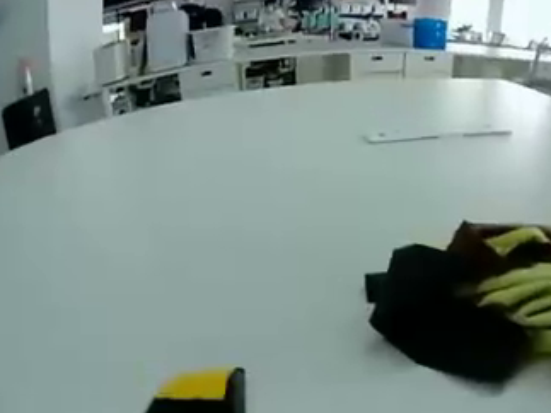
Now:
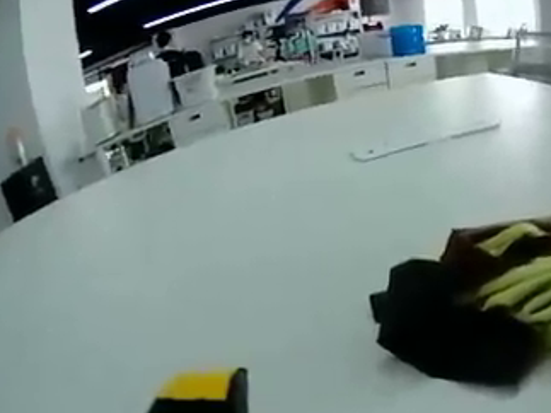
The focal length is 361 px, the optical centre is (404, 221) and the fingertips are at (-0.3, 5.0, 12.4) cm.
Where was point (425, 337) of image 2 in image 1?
[420, 323]
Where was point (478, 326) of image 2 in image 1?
[472, 321]
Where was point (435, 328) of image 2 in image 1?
[431, 316]
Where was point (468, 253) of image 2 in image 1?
[475, 247]
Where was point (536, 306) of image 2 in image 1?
[532, 310]
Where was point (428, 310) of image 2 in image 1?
[426, 298]
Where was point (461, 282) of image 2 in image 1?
[463, 274]
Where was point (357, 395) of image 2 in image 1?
[347, 376]
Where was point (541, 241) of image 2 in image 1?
[545, 248]
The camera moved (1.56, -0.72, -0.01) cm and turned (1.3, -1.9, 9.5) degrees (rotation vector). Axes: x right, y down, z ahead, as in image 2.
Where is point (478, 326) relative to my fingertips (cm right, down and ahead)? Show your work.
Match in image 1: (472, 321)
Lens distortion: small
Without the rotation = (472, 321) rotated by (-1.3, 1.9, -9.5) degrees = (501, 317)
Disparity in x = 501 − 478 = 23 px
Pixels from centre = 501 − 404 = 97 px
Depth = (focal length × move right − pixels from centre × move ahead) / disparity = (361 × 1.56 − 97 × (-0.01)) / 23 = (563.16 − (-0.97)) / 23 = 564.13 / 23 = 24.5 cm
Right of the camera ≈ 5.3 cm
Down from the camera ≈ 7.5 cm
Offset = (right, down, depth) − fingertips = (5.3, 7.5, 24.5) − (-0.3, 5.0, 12.4) = (5.6, 2.5, 12.1) cm
Is that point where the fingertips would close? no
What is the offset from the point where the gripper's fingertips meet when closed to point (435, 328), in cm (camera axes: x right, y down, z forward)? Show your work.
Match in image 1: (431, 316)
Lens distortion: small
Without the rotation = (431, 316) rotated by (-1.3, 1.9, -9.5) degrees = (459, 318)
Disparity in x = 459 − 435 = 24 px
Pixels from centre = 459 − 404 = 55 px
Depth = (focal length × move right − pixels from centre × move ahead) / disparity = (361 × 1.56 − 55 × (-0.01)) / 24 = (563.16 − (-0.55)) / 24 = 563.71 / 24 = 23.5 cm
Right of the camera ≈ 2.1 cm
Down from the camera ≈ 7.2 cm
Offset = (right, down, depth) − fingertips = (2.1, 7.2, 23.5) − (-0.3, 5.0, 12.4) = (2.4, 2.2, 11.1) cm
Is that point where the fingertips would close? no
